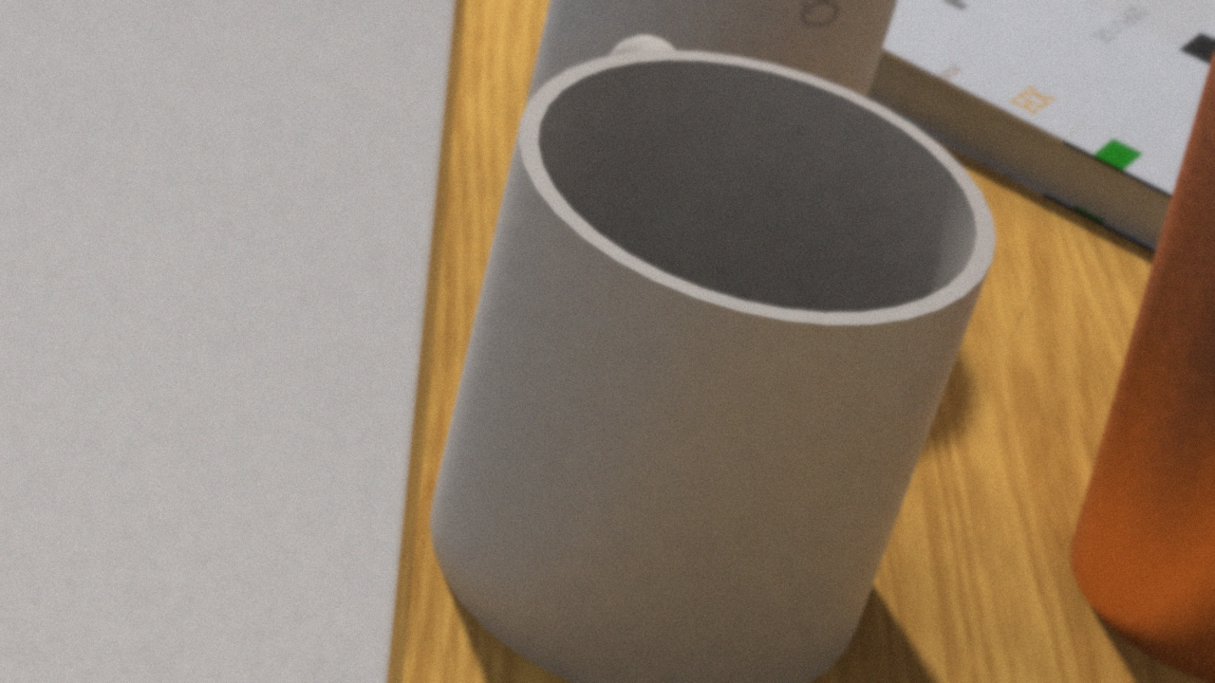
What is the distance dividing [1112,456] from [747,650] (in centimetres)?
8.0

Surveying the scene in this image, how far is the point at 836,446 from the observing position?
0.375m

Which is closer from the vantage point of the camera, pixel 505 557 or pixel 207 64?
pixel 505 557

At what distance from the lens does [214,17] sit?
2.265 metres

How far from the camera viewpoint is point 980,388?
49.3 cm

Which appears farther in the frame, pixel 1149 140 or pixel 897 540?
pixel 1149 140

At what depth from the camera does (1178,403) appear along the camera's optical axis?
1.354 feet

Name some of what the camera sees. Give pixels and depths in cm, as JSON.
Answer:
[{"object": "mug", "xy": [682, 406], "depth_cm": 36.8}]

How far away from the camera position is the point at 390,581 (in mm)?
1712

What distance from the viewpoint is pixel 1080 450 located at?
483mm

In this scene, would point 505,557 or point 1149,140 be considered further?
point 1149,140

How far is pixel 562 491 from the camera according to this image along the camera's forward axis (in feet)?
1.261

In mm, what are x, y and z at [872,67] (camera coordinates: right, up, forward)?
(53, 54, 507)

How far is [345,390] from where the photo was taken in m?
1.870

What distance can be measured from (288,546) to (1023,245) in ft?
4.020

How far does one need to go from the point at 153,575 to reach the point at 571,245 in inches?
52.84

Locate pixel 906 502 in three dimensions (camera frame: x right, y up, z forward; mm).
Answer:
(54, -29, 458)

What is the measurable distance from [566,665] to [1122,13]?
0.910ft
